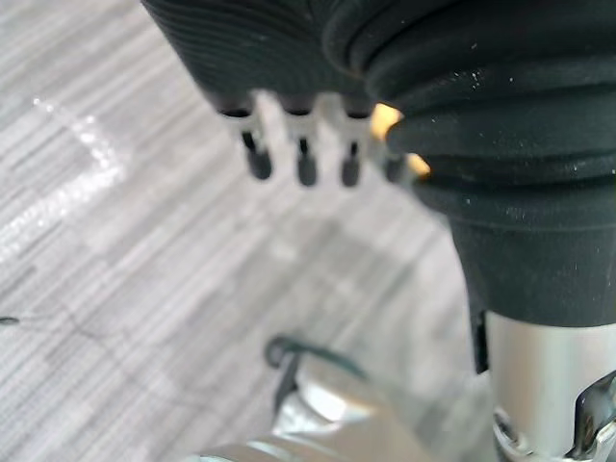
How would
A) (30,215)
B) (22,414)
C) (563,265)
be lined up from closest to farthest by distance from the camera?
(563,265)
(22,414)
(30,215)

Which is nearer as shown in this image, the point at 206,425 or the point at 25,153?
the point at 206,425

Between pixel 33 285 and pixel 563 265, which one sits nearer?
pixel 563 265

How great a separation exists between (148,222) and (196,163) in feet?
0.486

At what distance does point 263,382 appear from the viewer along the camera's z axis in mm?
513

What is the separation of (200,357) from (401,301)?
14.94 inches

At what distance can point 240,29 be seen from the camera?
0.078 metres

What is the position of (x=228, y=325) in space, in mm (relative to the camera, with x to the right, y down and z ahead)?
(-159, 154, 528)

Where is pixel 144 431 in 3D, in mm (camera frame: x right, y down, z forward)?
(-280, 312, 480)

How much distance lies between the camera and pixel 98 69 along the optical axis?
0.625 meters

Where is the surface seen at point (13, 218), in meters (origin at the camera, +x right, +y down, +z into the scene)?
(-0.555, -0.040, 0.537)

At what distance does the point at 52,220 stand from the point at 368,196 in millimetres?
598

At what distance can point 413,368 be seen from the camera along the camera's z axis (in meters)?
0.543

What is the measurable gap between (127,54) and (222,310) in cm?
59.1

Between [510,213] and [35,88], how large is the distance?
2.894 ft

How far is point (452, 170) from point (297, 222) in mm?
518

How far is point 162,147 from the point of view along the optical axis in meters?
0.594

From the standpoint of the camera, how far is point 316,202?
23.46 inches

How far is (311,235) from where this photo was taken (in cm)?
58.0

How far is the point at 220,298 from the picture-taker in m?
0.537

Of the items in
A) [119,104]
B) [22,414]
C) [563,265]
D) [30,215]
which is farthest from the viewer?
[119,104]

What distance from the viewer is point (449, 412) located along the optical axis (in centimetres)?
53.3

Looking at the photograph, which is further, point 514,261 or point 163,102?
point 163,102
